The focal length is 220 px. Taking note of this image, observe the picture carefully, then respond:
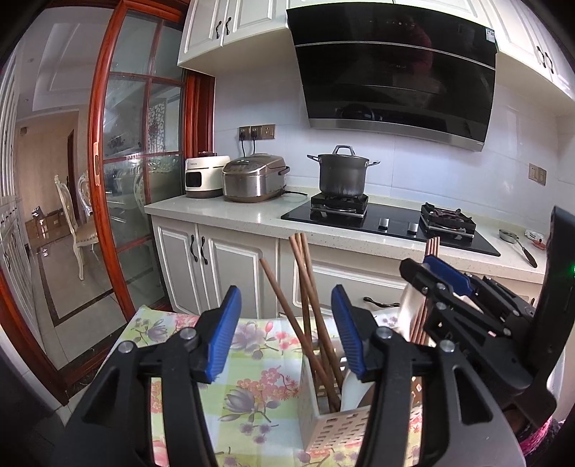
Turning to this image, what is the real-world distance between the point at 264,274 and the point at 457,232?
2.450ft

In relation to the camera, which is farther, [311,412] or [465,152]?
[465,152]

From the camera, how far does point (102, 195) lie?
0.812 metres

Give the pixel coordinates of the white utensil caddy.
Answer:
(334, 429)

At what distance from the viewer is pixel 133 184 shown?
1.040m

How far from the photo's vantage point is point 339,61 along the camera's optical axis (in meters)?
0.703

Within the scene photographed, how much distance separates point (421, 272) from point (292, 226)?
55.1cm

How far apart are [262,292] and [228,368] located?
0.542 metres

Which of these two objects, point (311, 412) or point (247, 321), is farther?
point (247, 321)

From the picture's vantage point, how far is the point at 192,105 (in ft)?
4.004

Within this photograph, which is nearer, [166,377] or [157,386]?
[166,377]

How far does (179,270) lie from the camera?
104.6cm

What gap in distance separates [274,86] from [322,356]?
135.4 centimetres

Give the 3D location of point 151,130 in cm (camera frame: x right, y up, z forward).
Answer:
(-82.0, 64.6, 105.3)

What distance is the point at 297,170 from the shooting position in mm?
1214

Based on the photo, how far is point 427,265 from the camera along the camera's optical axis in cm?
17.7

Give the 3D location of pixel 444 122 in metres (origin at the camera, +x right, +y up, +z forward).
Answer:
(0.704, 0.509, 0.707)

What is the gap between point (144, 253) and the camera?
3.931 feet
